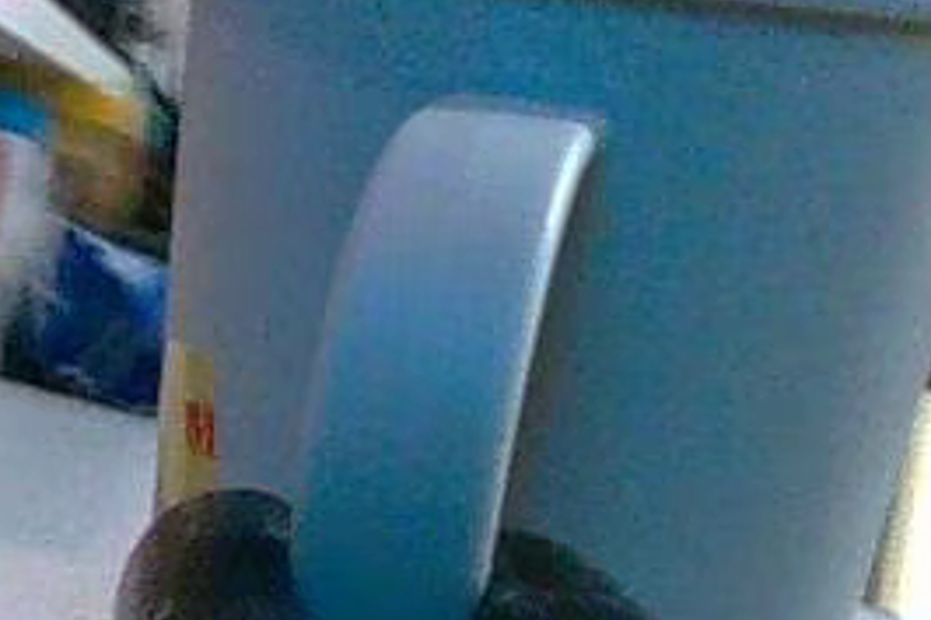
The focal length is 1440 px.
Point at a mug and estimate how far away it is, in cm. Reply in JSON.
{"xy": [516, 166], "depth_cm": 9.3}
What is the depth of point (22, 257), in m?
1.251
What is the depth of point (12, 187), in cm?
116.9
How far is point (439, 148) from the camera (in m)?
0.094
